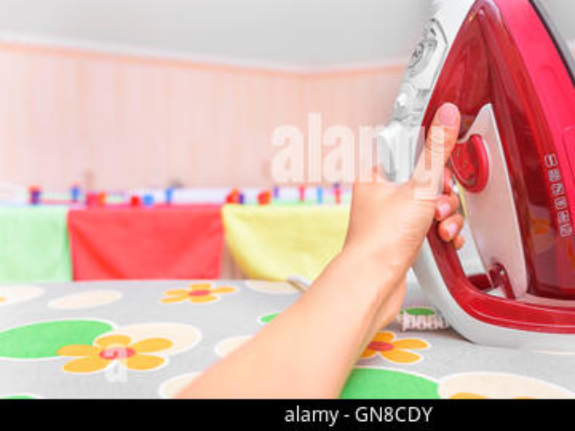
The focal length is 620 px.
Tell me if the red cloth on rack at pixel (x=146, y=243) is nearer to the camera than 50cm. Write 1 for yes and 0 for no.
0
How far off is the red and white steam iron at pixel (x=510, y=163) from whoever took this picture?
I'd estimate 49.1cm.
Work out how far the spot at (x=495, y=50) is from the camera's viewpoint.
48.0cm.
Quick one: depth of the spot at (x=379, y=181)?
Approximately 48.0cm.
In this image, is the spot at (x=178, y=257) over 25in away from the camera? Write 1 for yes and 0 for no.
1
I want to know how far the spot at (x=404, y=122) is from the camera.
About 48.7cm.
